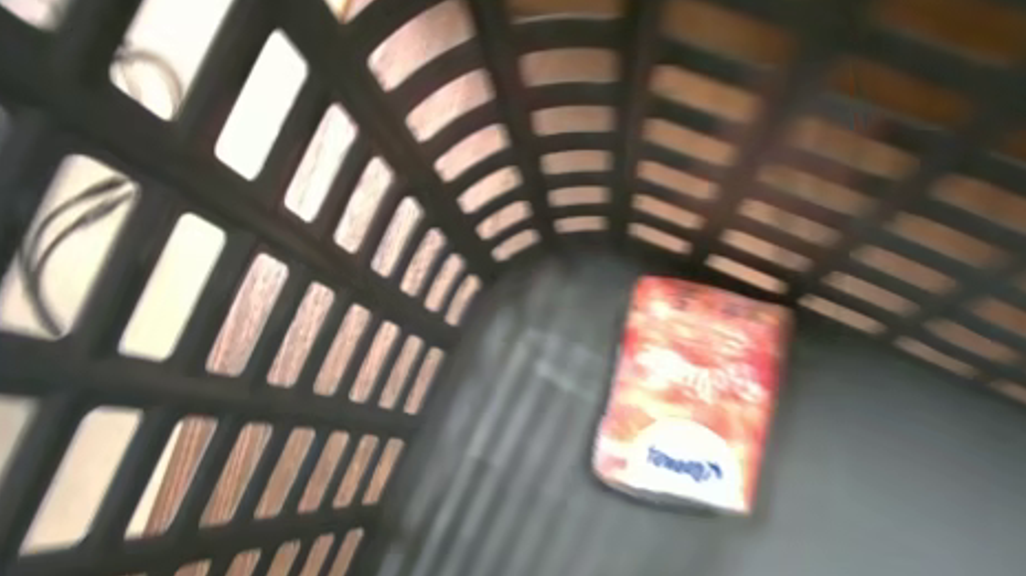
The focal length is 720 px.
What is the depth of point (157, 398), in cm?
12.8
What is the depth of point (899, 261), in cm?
20.0
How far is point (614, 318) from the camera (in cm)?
27.6
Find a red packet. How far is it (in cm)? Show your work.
Pixel: (682, 431)
Edges: (668, 500), (714, 289)
Apparent size = sqrt((714 - 668)**2 + (500 - 289)**2) = 216 px
Physical size ~ 7.6 cm
Distance from the camera = focal length * physical size / apparent size = 720 * 7.6 / 216 = 25.3 cm
